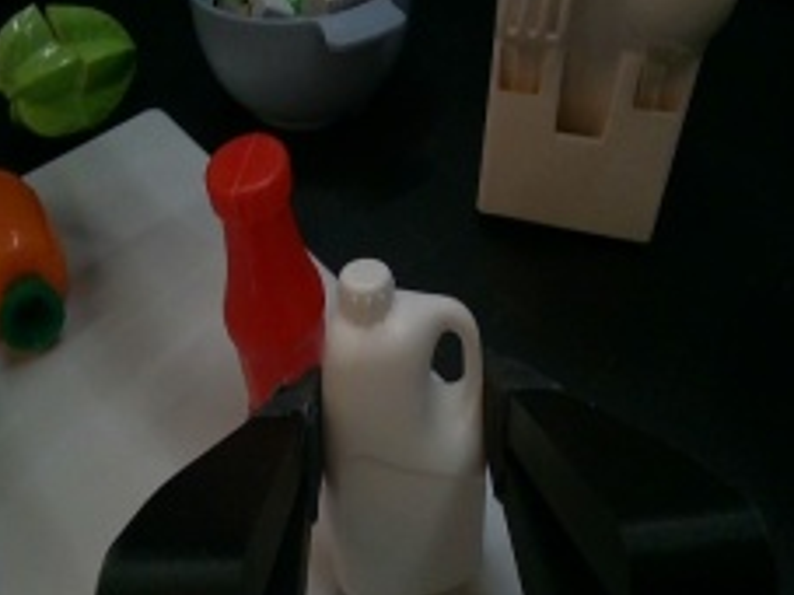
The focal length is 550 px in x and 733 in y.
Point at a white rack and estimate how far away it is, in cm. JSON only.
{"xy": [610, 47], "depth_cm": 19.0}
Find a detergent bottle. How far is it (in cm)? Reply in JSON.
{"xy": [414, 449], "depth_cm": 12.4}
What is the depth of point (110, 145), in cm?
29.6
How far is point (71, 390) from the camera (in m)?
0.20
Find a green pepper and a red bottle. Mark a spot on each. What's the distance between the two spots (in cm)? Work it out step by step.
Green pepper: pixel (61, 54), depth ≈ 28.6 cm
Red bottle: pixel (264, 285), depth ≈ 14.2 cm
Offset across the image ≈ 16.8 cm
Depth offset = 28.6 - 14.2 = 14.4 cm
Total distance = √(offset across the image² + depth offset²) = √(16.8² + 14.4²) = 22.1 cm
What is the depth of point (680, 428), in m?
0.18
